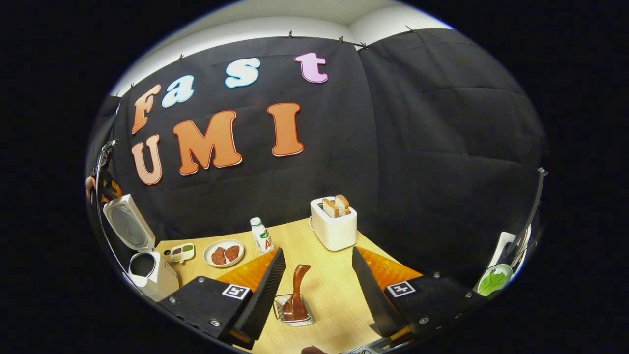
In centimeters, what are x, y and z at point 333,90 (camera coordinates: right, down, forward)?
(10.9, -60.7, 79.3)

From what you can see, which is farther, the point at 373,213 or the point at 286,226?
the point at 373,213

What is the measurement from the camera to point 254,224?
19.09 inches

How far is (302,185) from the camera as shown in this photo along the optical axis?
0.870 m

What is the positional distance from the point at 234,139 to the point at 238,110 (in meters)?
0.169

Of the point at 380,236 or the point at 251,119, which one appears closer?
the point at 251,119

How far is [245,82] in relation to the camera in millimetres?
621

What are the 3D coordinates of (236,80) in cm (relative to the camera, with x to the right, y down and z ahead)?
(-41.9, -60.2, 59.8)

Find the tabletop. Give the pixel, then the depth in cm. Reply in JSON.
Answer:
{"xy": [339, 295], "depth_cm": 32.7}

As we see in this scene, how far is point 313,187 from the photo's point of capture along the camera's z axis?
35.19 inches

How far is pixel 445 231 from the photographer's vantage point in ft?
1.749

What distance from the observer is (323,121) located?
823mm

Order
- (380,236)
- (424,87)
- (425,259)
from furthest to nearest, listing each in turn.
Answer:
(380,236), (425,259), (424,87)

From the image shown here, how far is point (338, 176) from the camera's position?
0.931 meters

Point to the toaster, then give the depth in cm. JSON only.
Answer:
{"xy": [334, 228], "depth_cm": 49.6}

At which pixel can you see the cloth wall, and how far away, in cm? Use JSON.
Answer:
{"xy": [418, 157], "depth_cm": 65.8}

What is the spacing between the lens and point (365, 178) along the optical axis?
0.987m

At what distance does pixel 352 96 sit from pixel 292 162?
0.591 metres

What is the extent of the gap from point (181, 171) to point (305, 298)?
2.801 ft

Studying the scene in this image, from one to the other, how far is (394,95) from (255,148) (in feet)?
2.680
